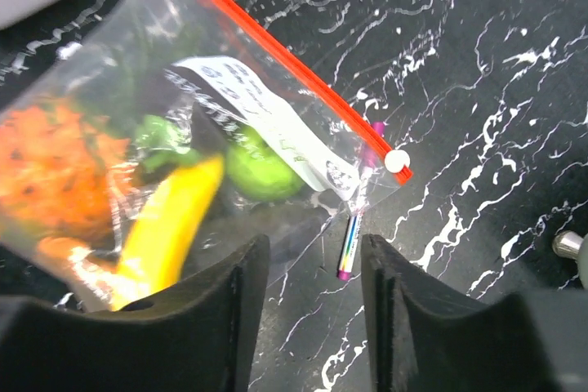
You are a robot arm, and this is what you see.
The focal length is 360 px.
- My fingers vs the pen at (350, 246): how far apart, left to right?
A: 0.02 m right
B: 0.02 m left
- A: 0.02 m right
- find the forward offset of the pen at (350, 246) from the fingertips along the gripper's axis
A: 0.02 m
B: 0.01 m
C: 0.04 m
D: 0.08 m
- D: 0.08 m
